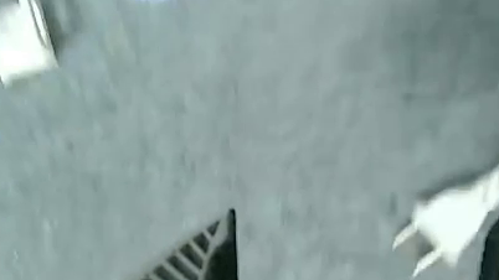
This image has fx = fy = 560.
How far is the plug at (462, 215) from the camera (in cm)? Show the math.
True size ≈ 2.0 cm
Endpoints: (436, 194), (478, 229)
Size in pixels = sqrt((478 - 436)^2 + (229 - 194)^2) = 55 px
Depth = focal length * true size / size in pixels = 560 * 2.0 / 55 = 20.4 cm
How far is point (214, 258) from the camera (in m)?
0.110
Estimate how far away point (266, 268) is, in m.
0.250
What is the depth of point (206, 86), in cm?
26.1
